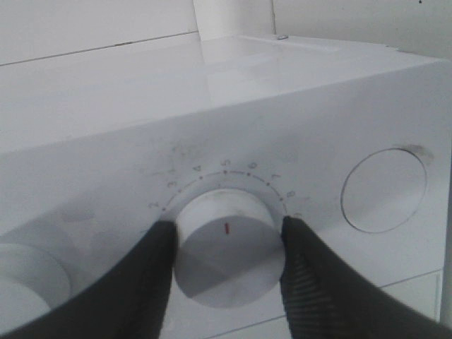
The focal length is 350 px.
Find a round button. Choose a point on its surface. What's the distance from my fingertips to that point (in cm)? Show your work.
Where the fingertips would meet: pixel (226, 247), depth: about 12.0 cm
Round button: pixel (383, 191), depth: about 13.6 cm
Forward = object depth - fingertip depth = 13.6 - 12.0 = 1.6 cm
Right of the fingertips: about 6.0 cm
Down from the fingertips: about -1.8 cm
Distance = sqrt(forward^2 + right^2 + down^2) = sqrt(1.6^2 + 6.0^2 + (-1.8)^2) = 6.5 cm
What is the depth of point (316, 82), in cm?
12.2
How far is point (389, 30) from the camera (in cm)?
18.5
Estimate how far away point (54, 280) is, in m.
0.112
